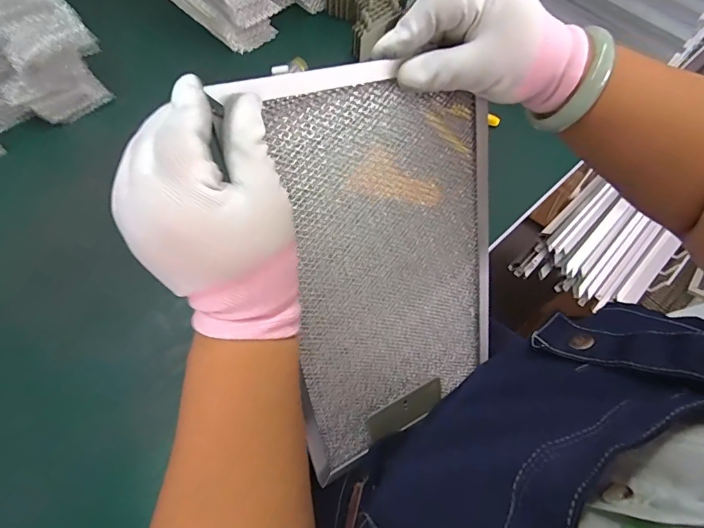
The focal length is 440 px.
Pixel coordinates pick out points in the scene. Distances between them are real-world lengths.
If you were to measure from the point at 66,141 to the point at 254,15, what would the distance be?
0.283 m

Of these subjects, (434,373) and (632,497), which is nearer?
(632,497)

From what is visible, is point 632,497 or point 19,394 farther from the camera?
point 19,394

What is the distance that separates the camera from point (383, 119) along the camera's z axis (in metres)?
0.293

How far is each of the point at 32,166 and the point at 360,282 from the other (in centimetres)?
43.4

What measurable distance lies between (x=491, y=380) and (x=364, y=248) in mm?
127

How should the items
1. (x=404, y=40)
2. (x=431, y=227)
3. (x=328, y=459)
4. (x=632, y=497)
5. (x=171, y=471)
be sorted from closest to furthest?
(x=632, y=497), (x=171, y=471), (x=404, y=40), (x=431, y=227), (x=328, y=459)

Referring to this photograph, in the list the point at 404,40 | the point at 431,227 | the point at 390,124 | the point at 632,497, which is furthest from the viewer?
the point at 431,227

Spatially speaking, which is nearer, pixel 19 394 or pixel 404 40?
pixel 404 40

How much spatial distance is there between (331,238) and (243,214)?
0.320 feet

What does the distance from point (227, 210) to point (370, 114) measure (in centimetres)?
12.5

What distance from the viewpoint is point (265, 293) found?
234 mm

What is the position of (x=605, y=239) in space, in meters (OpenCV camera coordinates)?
(0.356, -0.035, 0.618)

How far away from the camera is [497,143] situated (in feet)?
1.680

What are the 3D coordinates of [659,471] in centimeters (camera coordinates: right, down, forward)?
(13.3, 8.9, 19.0)

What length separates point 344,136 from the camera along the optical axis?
0.932ft

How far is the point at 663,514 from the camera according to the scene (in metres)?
0.170

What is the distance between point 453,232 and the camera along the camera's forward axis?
14.59 inches

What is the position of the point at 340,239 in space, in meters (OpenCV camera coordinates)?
(-0.008, -0.018, 0.314)

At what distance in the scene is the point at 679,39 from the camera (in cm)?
53.8

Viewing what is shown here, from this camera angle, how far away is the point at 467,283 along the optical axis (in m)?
0.407

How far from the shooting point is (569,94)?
0.295m

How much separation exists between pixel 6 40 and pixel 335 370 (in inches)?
18.13
